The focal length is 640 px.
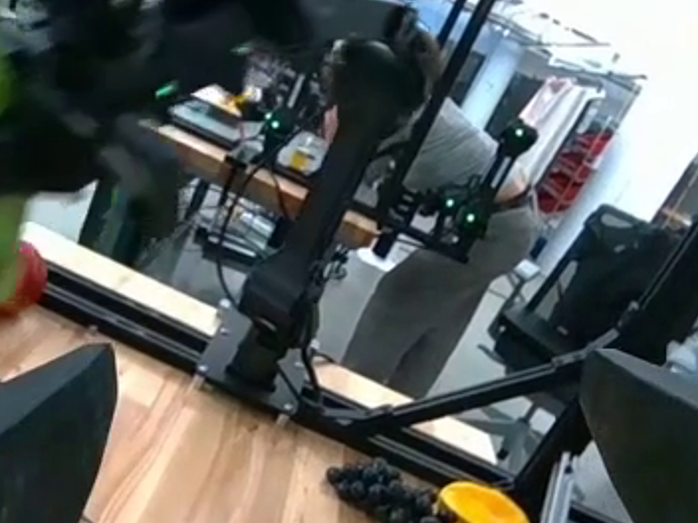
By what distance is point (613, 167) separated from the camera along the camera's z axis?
5.099 m

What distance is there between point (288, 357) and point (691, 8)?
509.3cm

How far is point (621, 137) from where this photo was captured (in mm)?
5056

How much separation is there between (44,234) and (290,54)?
634mm

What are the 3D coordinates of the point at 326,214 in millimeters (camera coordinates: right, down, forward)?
(-24, -47, 651)

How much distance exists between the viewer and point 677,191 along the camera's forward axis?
4961 mm

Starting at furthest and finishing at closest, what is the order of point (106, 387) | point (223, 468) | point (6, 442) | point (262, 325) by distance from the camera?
point (262, 325) → point (223, 468) → point (106, 387) → point (6, 442)

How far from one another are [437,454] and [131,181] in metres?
0.605

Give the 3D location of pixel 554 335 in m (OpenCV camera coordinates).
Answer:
(0.825, 0.302, 2.655)

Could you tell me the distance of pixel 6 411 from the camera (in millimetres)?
74

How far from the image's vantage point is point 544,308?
9.399ft

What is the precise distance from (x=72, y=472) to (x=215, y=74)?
0.283 metres

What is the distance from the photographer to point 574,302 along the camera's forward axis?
2.739 meters

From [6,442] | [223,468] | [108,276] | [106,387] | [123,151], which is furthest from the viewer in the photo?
[108,276]

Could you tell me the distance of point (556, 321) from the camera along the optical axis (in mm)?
2773

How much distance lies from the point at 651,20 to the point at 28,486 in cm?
559.0

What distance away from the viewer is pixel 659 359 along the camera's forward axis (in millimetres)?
709

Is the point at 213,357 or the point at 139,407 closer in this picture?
the point at 139,407

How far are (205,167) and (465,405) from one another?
1.193 metres

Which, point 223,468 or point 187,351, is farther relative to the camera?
point 187,351

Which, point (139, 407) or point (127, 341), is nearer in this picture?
point (139, 407)

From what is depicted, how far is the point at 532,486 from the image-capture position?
2.544 feet

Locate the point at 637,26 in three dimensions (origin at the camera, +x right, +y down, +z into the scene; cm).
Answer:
(212.7, -174.0, 488.9)
